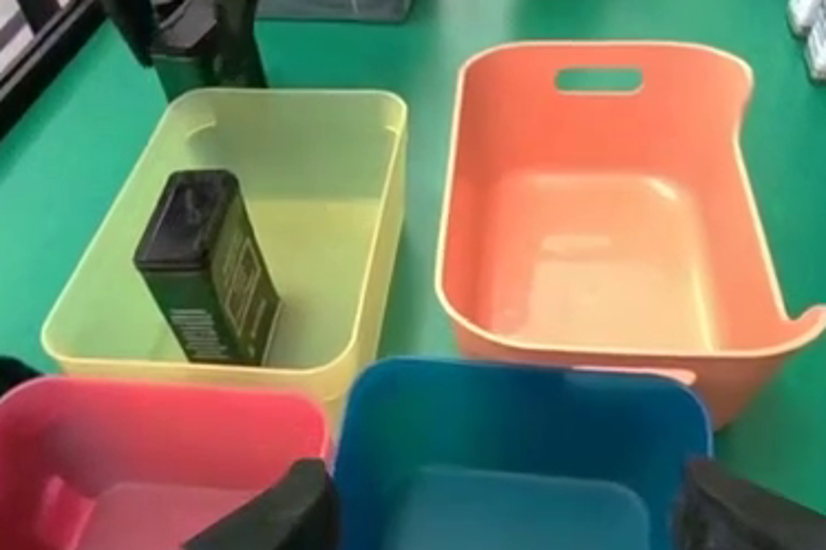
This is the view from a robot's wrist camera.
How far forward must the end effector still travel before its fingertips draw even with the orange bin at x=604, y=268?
roughly 28.1cm

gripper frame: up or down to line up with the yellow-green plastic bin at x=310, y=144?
up

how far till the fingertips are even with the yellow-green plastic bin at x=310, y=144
roughly 32.6cm

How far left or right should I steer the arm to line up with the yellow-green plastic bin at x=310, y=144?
left 8.3cm

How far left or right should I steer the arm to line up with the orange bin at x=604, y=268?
right 7.7cm

